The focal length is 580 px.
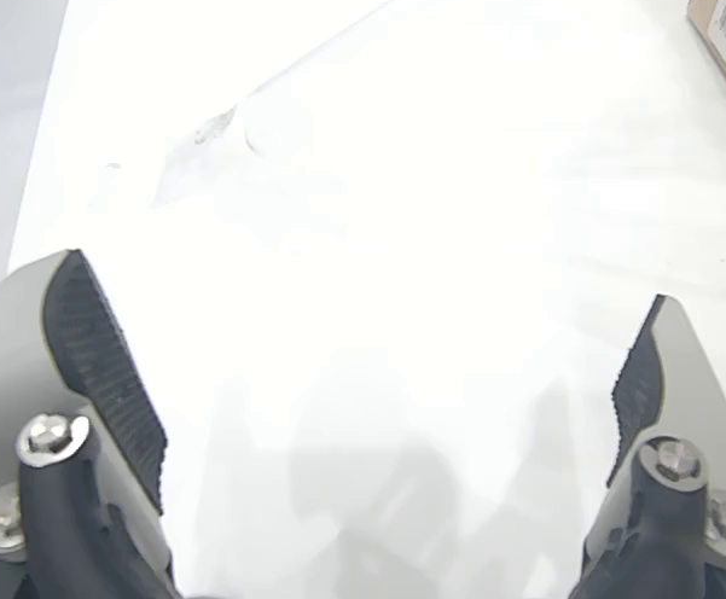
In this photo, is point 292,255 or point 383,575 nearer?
point 383,575

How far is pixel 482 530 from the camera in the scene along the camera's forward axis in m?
0.178

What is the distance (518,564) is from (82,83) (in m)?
0.317

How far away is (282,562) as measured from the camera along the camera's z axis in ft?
0.598

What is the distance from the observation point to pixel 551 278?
0.215 metres

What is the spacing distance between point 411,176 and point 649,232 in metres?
0.097

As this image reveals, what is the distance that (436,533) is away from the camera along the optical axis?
18.0cm

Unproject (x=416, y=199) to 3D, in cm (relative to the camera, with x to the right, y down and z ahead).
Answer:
(2.3, -4.2, 24.2)

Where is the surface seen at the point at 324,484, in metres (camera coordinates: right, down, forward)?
(-0.013, 0.061, 0.192)

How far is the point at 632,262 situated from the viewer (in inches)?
8.38

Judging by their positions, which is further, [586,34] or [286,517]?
[586,34]

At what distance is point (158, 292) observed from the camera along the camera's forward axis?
238 mm

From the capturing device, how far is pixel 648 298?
0.205 metres

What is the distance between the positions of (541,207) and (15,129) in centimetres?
137.0

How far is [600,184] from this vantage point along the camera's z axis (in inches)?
9.11

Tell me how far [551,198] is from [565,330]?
0.192 feet

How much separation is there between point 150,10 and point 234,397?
0.261 meters

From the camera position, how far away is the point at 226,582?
0.596ft

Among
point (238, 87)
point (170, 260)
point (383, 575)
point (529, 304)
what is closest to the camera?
point (383, 575)

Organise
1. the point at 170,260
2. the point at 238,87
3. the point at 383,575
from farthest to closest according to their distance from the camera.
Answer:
the point at 238,87
the point at 170,260
the point at 383,575

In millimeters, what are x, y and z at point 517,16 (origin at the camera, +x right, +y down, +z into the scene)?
(79, -146, 287)

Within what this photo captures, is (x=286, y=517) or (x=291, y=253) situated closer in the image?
(x=286, y=517)

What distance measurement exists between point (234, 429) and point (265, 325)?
0.135 ft
